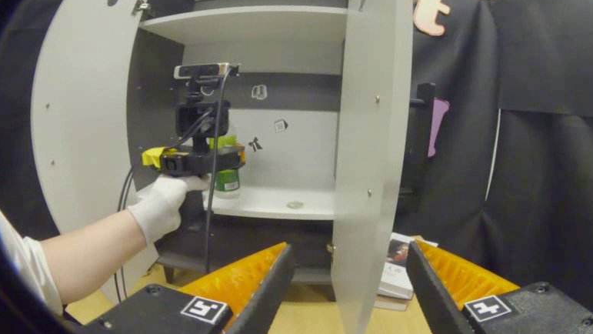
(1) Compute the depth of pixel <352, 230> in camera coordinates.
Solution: 0.319 m
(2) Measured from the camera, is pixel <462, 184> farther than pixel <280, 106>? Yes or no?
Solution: Yes
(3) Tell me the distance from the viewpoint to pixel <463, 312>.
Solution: 0.061 m
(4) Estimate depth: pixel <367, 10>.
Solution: 0.240 m
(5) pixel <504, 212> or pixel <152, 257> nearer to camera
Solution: Pixel <152, 257>
